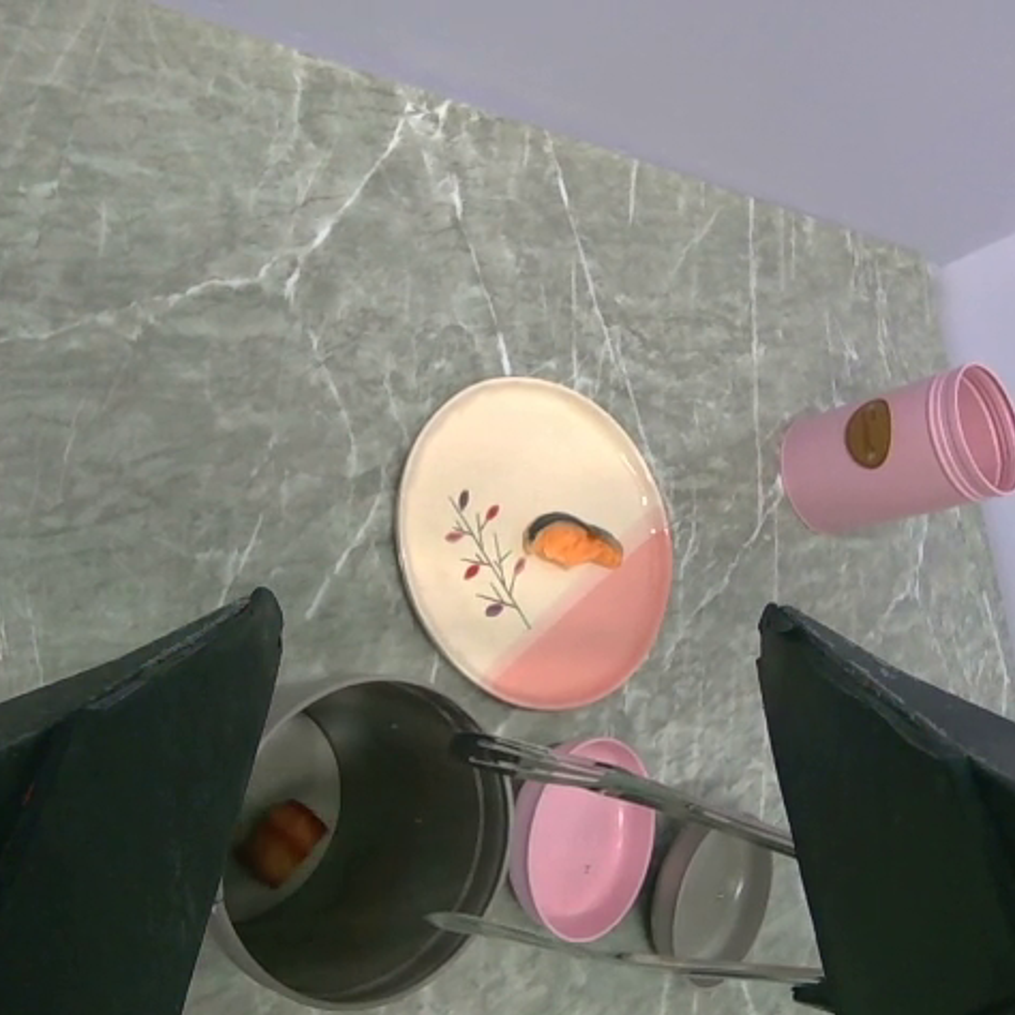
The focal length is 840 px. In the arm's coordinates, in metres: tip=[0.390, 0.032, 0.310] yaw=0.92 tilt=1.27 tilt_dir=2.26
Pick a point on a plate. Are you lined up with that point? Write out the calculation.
Plate: pixel (517, 450)
Going straight down, the gripper lands at: (143, 715)
Offset right in the image ≈ 0.191 m
Offset up in the image ≈ 0.175 m
Image right, in the arm's axes = (cos(yaw), sin(yaw)) = (cos(0.92), sin(0.92)) = (0.606, 0.796)
Image up, in the arm's axes = (-sin(yaw), cos(yaw)) = (-0.796, 0.606)
Move = offset right × image right + offset up × image up = 0.191 × (0.606, 0.796) + 0.175 × (-0.796, 0.606) = (-0.024, 0.258) m
Target = tip + move = (0.390, 0.032) + (-0.024, 0.258) = (0.366, 0.290) m
Length of the move = √((-0.024)² + 0.258²) = 0.259 m
Lined up (within 0.02 m)? 0.259 ≥ 0.02, so no
